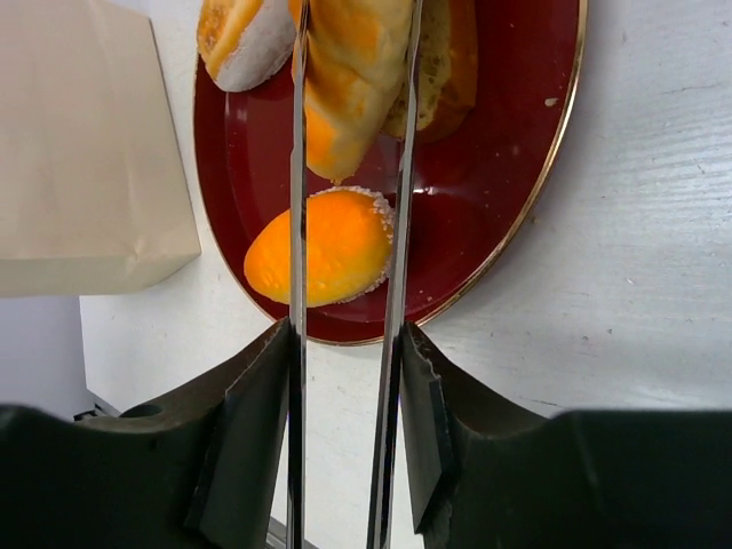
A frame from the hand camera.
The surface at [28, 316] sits 0.702 m from the camera.
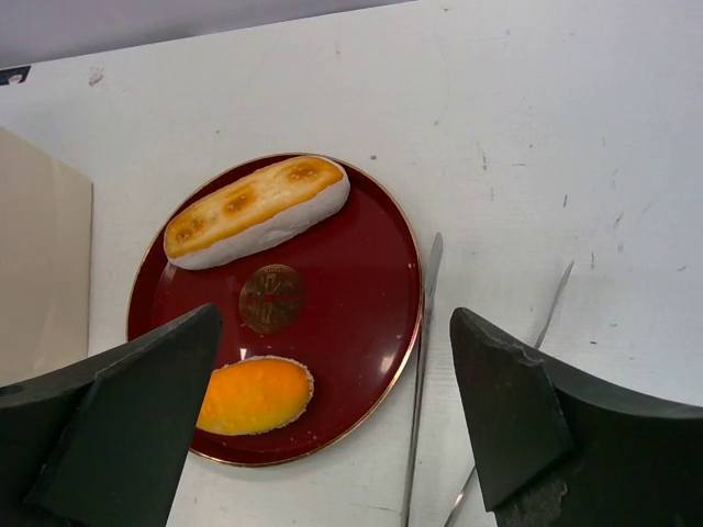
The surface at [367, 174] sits 0.411 m from the camera.
